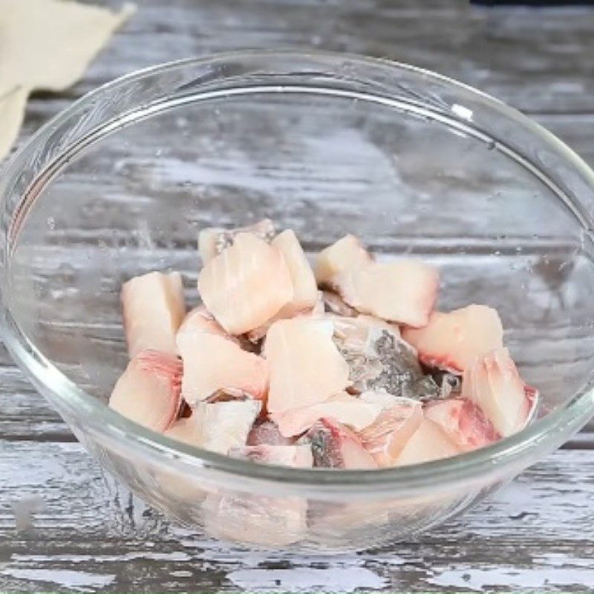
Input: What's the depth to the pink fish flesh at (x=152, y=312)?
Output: 28.6 in
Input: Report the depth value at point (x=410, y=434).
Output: 25.9 in
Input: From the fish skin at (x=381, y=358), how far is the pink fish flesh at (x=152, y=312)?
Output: 3.4 in
